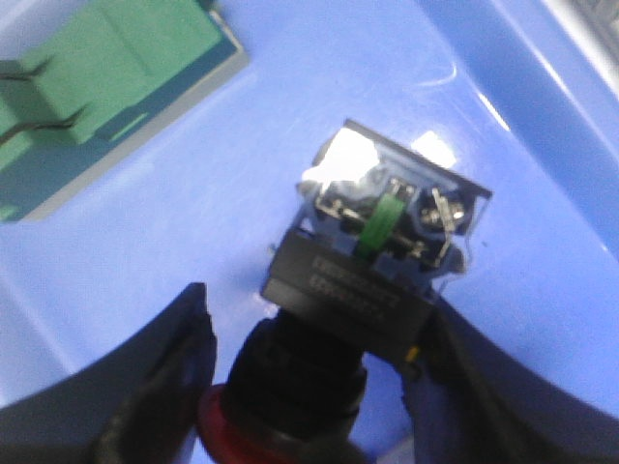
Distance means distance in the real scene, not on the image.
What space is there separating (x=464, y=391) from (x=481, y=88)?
142 millimetres

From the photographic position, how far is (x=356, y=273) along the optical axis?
0.10 m

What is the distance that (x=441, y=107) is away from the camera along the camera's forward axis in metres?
0.20

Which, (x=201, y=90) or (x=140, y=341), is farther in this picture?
(x=201, y=90)

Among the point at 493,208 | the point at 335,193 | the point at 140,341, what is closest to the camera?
the point at 140,341

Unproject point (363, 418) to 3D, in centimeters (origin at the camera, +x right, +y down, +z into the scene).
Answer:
(2.2, 8.5, 19.5)

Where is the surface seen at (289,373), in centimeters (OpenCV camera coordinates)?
(-0.4, 3.4, 10.0)

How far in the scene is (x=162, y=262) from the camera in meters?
0.21

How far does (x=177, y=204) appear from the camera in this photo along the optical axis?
209mm

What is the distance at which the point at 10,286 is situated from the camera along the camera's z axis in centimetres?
21.6

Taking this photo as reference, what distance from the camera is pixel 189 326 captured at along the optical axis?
103 millimetres

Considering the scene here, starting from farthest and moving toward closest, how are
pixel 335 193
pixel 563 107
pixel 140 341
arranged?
pixel 563 107 > pixel 335 193 > pixel 140 341

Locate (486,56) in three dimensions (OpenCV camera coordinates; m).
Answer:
(0.067, -0.058, 0.180)

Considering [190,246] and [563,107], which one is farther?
[190,246]

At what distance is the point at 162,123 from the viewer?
0.670 ft

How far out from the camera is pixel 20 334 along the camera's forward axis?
0.21 meters

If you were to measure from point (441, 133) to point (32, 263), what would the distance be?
0.619 feet

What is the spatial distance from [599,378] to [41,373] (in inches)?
9.14

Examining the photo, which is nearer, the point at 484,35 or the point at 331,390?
the point at 331,390

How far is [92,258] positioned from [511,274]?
0.591 ft

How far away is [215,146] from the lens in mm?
208
